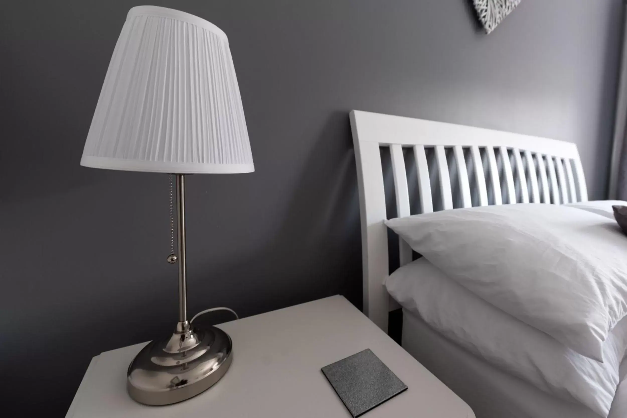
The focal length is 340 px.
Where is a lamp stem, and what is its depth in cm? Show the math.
Pixel: (181, 248)
Opposite edges: (180, 174), (182, 322)
Size in pixels = √((182 - 180)² + (322 - 174)²) = 148 px
Actual size ≈ 23.7 cm
Distance from the camera = focal length · actual size / size in pixels = 340 · 23.7 / 148 = 54.4 cm
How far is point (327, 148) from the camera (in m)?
0.855
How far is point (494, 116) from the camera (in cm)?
120.3
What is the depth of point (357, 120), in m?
0.813
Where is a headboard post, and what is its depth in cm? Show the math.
Pixel: (371, 227)
Opposite edges: (352, 111), (384, 331)
Size in pixels = √((384 - 352)² + (331 - 111)²) = 222 px
Actual size ≈ 53.6 cm
Distance from the camera = focal length · actual size / size in pixels = 340 · 53.6 / 222 = 82.1 cm
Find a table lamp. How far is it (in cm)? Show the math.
Pixel: (177, 140)
Opposite edges: (168, 9), (180, 400)
Size in pixels = √((180 - 168)² + (400 - 9)²) = 391 px
Actual size ≈ 51.2 cm
Distance from the camera = focal length · actual size / size in pixels = 340 · 51.2 / 391 = 44.5 cm
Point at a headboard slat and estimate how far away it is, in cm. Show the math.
Pixel: (401, 197)
Opposite edges: (396, 143), (405, 264)
Size in pixels = √((405 - 396)² + (264 - 143)²) = 121 px
Actual size ≈ 30.6 cm
Distance from the camera = focal length · actual size / size in pixels = 340 · 30.6 / 121 = 86.0 cm
